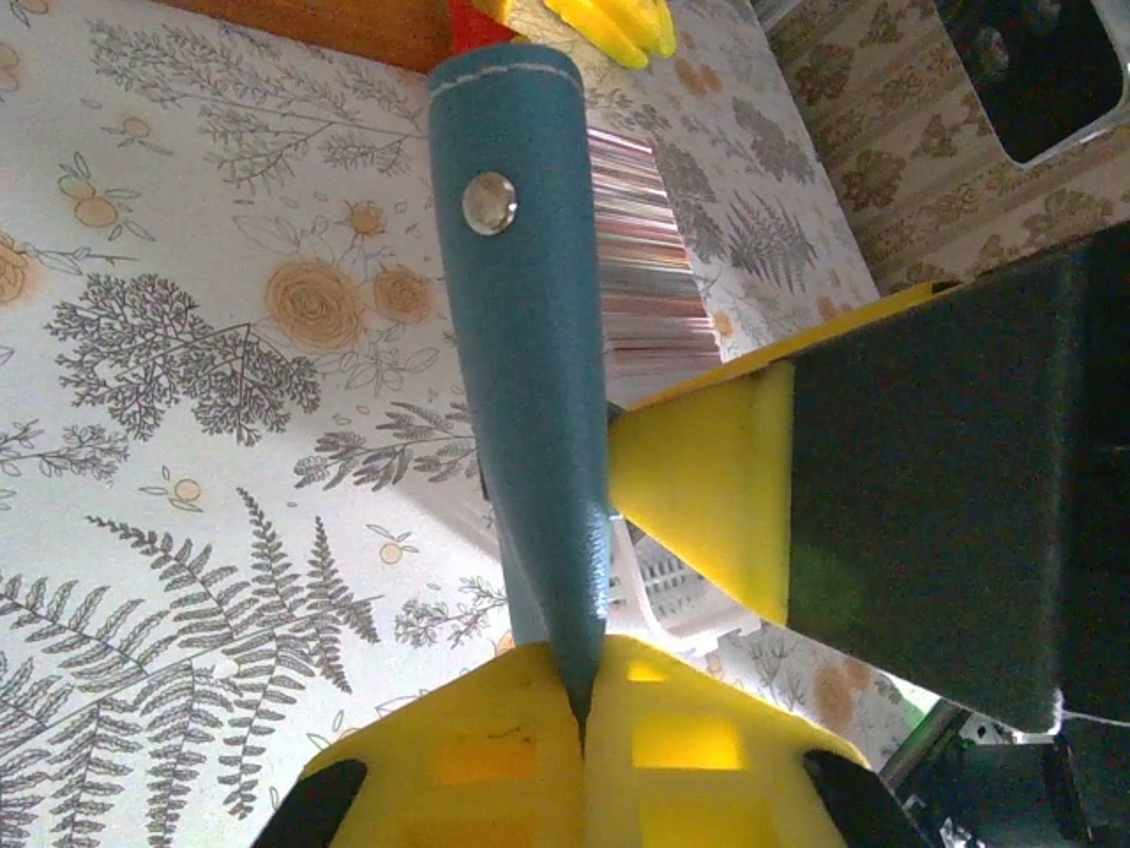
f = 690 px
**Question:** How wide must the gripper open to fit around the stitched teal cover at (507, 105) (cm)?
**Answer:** 1.6 cm, roughly.

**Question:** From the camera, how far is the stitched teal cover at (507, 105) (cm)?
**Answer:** Depth: 7.1 cm.

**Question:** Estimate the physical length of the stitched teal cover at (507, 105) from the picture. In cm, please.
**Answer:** It measures roughly 6.9 cm.

